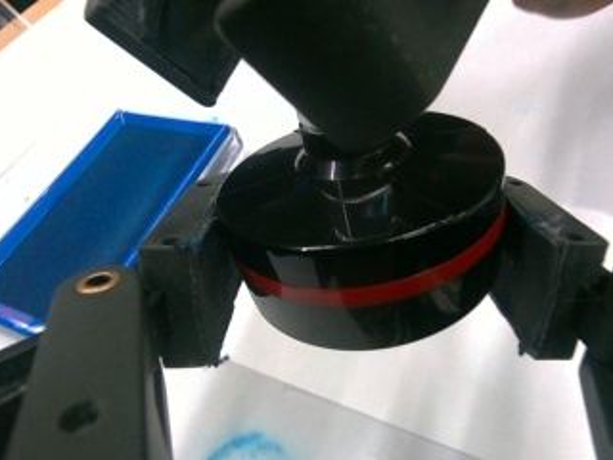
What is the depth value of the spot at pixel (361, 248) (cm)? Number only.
6.4

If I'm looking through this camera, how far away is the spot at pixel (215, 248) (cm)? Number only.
8.1

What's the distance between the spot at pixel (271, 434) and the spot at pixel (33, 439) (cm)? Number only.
11.4

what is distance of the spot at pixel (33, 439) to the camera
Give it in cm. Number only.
4.7

